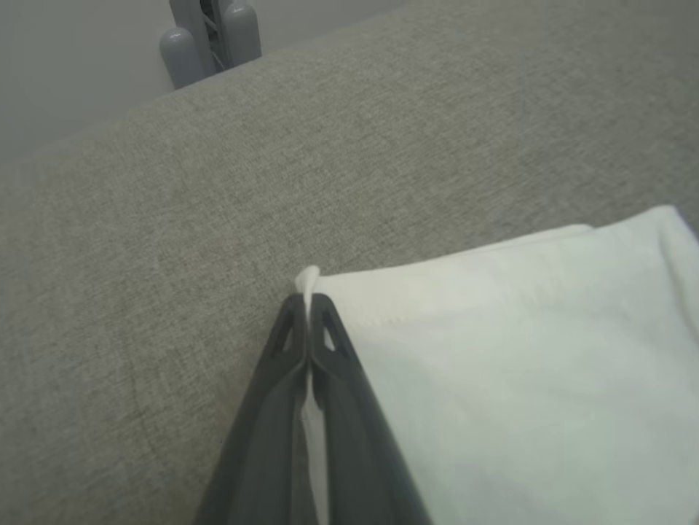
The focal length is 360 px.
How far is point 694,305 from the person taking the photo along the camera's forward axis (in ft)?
0.38

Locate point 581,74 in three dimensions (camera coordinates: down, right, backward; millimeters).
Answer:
(-89, 110, -180)

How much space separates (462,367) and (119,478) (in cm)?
9.5

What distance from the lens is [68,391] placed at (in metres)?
0.09

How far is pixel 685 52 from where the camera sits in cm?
20.2

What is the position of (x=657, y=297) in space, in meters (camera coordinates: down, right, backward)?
(0.011, 0.095, -0.116)

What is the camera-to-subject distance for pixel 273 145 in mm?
143

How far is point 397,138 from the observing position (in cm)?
14.8

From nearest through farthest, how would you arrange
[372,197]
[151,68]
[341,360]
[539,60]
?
[341,360]
[372,197]
[539,60]
[151,68]

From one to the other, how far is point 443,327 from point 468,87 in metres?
0.12

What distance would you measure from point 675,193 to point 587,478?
116 millimetres

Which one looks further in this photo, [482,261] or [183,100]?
[183,100]

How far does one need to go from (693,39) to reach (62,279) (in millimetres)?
331

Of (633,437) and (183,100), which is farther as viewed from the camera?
(183,100)

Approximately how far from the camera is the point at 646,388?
10.2 cm

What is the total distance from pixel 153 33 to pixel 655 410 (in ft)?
1.55

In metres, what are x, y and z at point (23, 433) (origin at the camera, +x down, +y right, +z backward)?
(0.046, -0.087, -0.084)

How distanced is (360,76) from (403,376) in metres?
0.14

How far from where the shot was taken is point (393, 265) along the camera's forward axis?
0.385ft

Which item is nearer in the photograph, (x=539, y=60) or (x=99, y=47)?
(x=539, y=60)

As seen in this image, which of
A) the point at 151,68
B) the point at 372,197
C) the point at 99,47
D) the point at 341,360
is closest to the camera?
the point at 341,360

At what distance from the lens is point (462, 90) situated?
0.547 feet

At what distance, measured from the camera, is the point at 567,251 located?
0.12 metres
